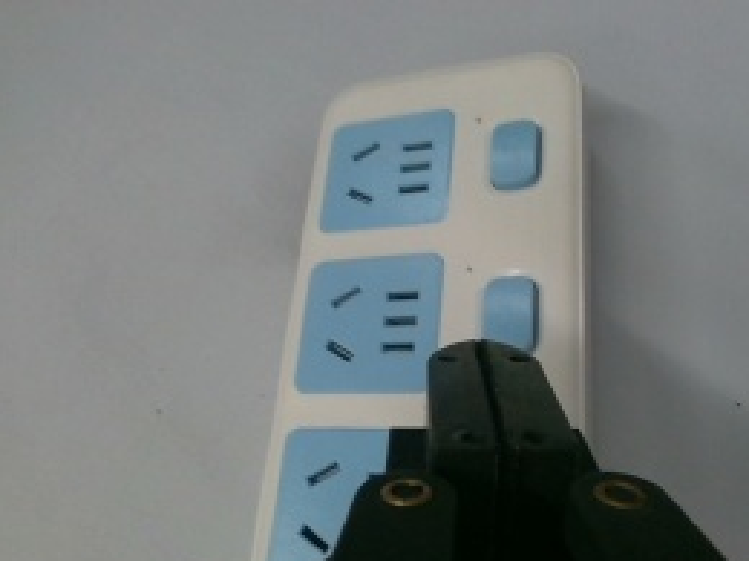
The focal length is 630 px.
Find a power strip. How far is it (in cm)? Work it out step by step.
Pixel: (442, 248)
Opposite edges: (291, 301), (581, 347)
Size in pixels = √((581 - 291)² + (347 - 301)²) = 294 px
Real size ≈ 7.0 cm
Distance from the camera = focal length × real size / size in pixels = 630 × 7.0 / 294 = 15.0 cm
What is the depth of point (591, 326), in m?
0.160
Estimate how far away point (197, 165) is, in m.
0.226
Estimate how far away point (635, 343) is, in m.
0.155
